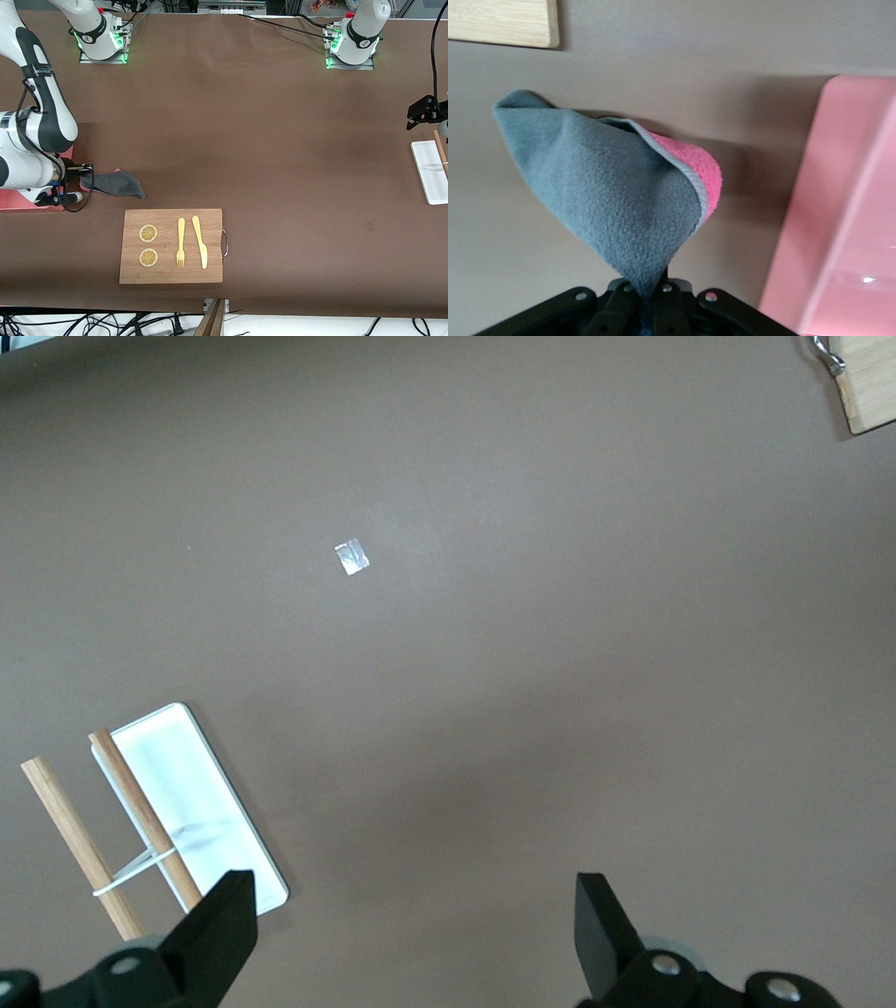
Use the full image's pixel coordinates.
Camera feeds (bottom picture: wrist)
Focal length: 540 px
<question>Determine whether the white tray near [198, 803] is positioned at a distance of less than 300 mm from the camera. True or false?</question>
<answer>false</answer>
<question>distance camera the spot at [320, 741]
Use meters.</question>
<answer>0.56 m</answer>
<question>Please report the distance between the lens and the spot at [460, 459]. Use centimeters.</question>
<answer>53 cm</answer>
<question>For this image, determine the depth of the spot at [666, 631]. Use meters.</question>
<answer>0.56 m</answer>
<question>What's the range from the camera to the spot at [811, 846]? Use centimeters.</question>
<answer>59 cm</answer>
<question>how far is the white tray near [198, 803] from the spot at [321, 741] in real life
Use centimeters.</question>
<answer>15 cm</answer>
